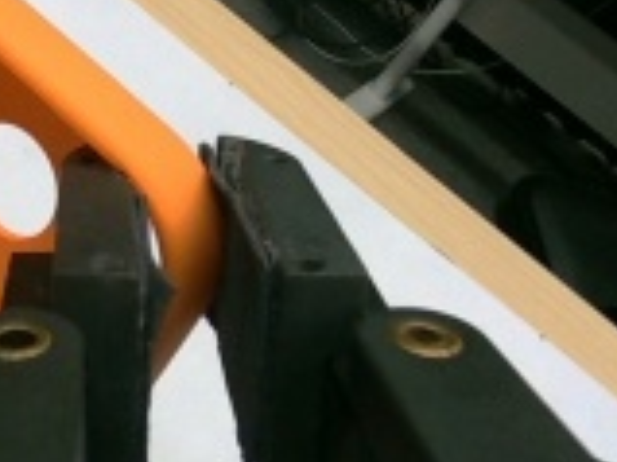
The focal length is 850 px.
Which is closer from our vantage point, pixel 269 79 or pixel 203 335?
pixel 203 335

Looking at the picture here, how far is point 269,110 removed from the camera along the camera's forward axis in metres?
0.495

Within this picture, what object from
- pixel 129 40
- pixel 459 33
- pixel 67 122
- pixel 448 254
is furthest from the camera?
pixel 459 33

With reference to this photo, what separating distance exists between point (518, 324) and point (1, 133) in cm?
26.8

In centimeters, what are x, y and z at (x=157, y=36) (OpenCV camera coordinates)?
(-8.2, -10.6, 45.2)

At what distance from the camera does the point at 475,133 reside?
1.981 metres

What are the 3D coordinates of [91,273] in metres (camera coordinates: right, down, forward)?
(-0.019, 0.004, 0.072)

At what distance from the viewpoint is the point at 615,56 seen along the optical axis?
5.473ft

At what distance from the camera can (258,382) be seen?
79 mm

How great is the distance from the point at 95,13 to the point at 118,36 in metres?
0.020

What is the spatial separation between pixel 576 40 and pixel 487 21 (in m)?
0.159

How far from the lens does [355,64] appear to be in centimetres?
190.7

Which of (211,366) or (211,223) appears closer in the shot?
(211,223)

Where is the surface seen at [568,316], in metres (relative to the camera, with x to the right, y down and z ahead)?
(0.140, 0.046, 0.525)

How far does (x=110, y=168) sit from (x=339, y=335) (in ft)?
0.109

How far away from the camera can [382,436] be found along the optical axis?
68 mm

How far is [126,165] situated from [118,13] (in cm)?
38.3

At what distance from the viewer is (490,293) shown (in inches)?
18.14

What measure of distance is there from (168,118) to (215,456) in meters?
0.175

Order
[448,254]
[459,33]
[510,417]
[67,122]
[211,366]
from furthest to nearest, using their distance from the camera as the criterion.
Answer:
1. [459,33]
2. [448,254]
3. [211,366]
4. [67,122]
5. [510,417]

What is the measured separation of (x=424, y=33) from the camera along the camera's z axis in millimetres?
1717

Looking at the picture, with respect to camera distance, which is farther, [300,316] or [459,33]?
[459,33]

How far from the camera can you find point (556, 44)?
1684 millimetres
